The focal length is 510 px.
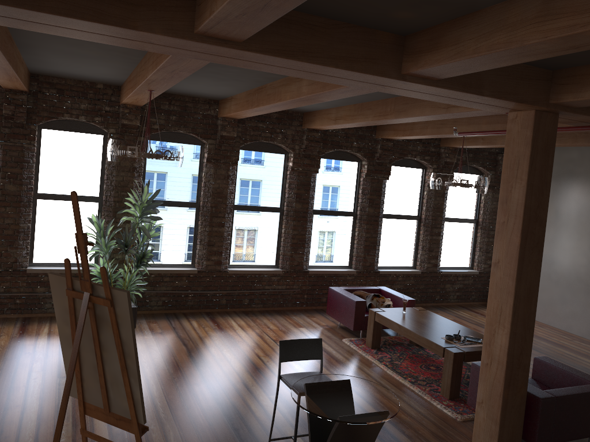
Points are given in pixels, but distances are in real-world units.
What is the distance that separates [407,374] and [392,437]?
1.61 m

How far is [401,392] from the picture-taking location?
5.79m

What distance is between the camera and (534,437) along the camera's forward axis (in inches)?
177

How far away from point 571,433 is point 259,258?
17.3 feet

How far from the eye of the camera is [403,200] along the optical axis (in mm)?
9859

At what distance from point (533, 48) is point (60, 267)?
687cm

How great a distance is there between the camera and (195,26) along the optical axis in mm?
2951

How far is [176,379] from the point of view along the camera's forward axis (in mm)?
5574

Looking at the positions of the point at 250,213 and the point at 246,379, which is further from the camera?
the point at 250,213

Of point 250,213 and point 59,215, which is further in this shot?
point 250,213

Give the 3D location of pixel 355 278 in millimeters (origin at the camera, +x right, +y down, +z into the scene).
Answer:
(1112, 1481, 9341)

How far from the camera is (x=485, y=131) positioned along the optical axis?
5.96 m

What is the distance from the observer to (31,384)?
5.15m

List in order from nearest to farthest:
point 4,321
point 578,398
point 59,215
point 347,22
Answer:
point 347,22
point 578,398
point 4,321
point 59,215

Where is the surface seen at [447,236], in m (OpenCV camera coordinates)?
(3.09, 0.80, 10.34)

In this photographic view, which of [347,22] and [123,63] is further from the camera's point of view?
[123,63]

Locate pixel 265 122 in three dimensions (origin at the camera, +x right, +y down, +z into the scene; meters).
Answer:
(-0.48, -1.22, 8.36)

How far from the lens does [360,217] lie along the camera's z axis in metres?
9.35

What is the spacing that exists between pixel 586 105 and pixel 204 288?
19.7 feet

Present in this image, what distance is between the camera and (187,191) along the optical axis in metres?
8.17

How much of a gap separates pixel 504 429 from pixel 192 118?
229 inches

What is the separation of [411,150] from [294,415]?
590cm

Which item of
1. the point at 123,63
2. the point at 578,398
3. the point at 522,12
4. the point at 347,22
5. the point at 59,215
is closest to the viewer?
the point at 522,12
